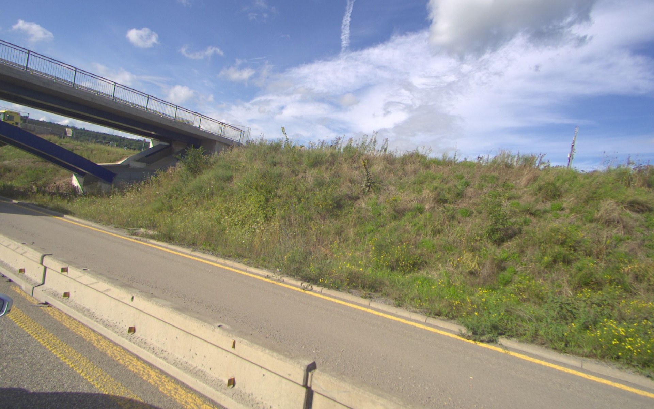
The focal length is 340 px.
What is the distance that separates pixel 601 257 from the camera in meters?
6.97

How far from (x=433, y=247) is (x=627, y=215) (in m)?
5.50

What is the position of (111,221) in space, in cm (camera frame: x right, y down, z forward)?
(-785, 27, 1220)

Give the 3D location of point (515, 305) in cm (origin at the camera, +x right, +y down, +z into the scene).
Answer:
(351, 167, 631)

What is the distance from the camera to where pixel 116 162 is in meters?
35.9

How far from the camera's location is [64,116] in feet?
98.9

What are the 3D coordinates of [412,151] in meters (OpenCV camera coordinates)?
(4.03, -2.88, 16.13)

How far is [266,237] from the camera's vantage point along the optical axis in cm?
993

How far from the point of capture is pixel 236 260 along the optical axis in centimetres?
801

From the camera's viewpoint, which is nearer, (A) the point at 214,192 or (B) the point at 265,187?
(B) the point at 265,187

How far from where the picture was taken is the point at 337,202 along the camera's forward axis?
12742mm

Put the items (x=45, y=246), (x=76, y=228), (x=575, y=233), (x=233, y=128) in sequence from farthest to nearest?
(x=233, y=128), (x=76, y=228), (x=575, y=233), (x=45, y=246)

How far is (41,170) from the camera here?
34.5 m

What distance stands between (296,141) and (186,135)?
17779 mm

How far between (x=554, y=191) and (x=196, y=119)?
93.8ft

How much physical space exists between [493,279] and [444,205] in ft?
10.2

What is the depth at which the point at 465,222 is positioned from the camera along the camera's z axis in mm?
9134

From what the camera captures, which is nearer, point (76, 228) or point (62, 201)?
point (76, 228)

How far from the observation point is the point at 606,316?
5439mm

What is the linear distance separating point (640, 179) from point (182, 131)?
31.2m

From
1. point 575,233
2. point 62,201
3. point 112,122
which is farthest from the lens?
point 112,122

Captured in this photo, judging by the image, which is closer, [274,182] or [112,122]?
[274,182]

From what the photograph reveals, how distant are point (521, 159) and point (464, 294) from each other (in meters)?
8.66
